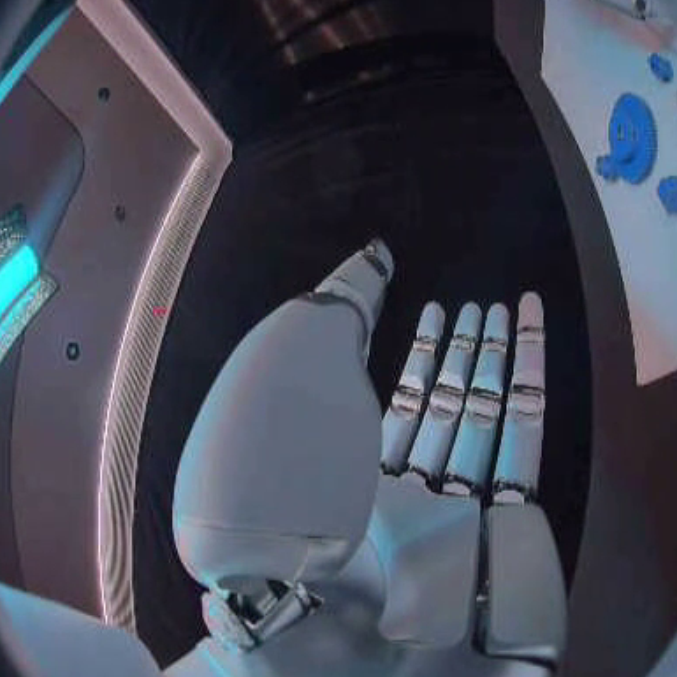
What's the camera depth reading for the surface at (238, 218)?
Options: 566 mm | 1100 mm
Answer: 1100 mm
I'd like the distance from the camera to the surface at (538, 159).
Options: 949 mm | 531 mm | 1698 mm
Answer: 531 mm
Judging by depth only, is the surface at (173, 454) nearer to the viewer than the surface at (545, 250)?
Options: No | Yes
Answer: No
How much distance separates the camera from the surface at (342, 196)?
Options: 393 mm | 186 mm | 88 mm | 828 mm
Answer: 828 mm
